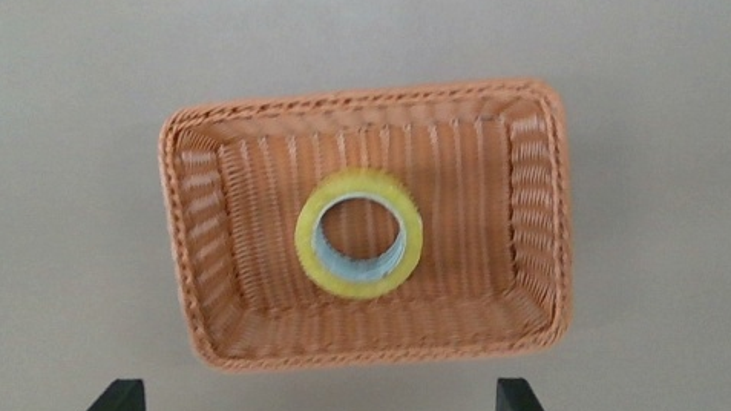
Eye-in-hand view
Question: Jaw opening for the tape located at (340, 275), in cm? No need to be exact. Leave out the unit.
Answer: 11

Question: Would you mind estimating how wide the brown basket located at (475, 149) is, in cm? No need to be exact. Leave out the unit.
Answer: 24

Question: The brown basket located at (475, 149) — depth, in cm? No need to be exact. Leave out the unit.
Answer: 56

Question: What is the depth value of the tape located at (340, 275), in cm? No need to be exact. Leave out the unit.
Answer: 54

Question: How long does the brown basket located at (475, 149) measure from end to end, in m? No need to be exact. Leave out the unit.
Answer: 0.34

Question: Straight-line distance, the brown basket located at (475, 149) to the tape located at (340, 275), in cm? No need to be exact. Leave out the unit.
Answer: 17

